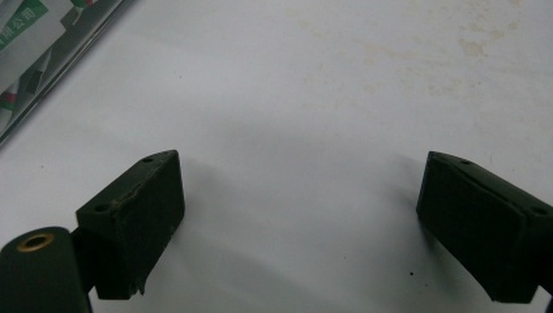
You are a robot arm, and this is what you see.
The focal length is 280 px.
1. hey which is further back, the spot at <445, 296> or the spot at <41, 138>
Between the spot at <445, 296> and the spot at <41, 138>, the one lying at greater depth is the spot at <41, 138>.
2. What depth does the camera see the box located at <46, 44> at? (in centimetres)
Along the camera's viewing axis, the box located at <46, 44> is 12.9 centimetres out.
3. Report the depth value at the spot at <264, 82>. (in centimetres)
By my estimate, the spot at <264, 82> is 14.1 centimetres from the camera.
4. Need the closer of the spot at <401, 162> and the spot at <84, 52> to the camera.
Checking the spot at <401, 162> against the spot at <84, 52>, the one with less depth is the spot at <401, 162>.
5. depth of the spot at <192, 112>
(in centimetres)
The camera is separated from the spot at <192, 112> by 13.4 centimetres.
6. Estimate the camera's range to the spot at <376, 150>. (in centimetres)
The photo places the spot at <376, 150> at a depth of 12.5 centimetres.
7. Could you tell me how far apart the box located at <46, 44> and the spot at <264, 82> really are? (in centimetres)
The estimated distance from the spot at <264, 82> to the box located at <46, 44> is 10.1 centimetres.
